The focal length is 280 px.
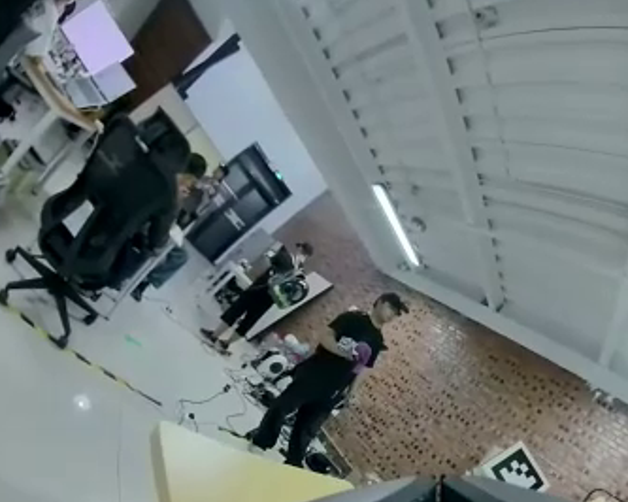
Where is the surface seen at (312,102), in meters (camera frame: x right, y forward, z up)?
(-0.113, 3.688, 1.826)

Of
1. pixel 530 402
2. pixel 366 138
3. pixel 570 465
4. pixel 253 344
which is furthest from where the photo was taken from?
pixel 253 344

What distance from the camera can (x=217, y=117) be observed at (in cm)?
752.1

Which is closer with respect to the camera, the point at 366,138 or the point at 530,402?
the point at 530,402

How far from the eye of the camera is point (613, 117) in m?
1.05

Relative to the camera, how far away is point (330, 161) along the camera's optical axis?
4.13 meters

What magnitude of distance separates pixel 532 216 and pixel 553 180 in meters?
0.45

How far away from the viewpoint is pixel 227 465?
1.477 feet

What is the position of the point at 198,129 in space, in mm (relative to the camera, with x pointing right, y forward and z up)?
(-2173, 5618, 2233)

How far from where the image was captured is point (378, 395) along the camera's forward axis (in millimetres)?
3198

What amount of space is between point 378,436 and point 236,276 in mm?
2942

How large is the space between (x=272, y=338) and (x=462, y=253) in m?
3.37

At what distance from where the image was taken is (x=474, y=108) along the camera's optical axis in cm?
200.1

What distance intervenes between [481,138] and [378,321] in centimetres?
174.8

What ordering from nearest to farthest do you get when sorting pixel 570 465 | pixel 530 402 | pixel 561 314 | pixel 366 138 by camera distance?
pixel 570 465 → pixel 530 402 → pixel 561 314 → pixel 366 138

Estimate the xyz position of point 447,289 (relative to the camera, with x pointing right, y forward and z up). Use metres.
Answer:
(1.912, 3.855, -0.512)

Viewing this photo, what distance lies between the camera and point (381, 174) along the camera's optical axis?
3845 millimetres

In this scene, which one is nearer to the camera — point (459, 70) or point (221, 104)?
point (459, 70)

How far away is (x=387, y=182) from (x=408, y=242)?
0.89 metres

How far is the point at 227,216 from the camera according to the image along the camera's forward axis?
29.975ft

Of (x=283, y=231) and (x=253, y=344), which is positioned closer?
(x=253, y=344)

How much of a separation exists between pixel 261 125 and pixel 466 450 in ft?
28.54

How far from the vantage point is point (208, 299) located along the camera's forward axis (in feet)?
15.69
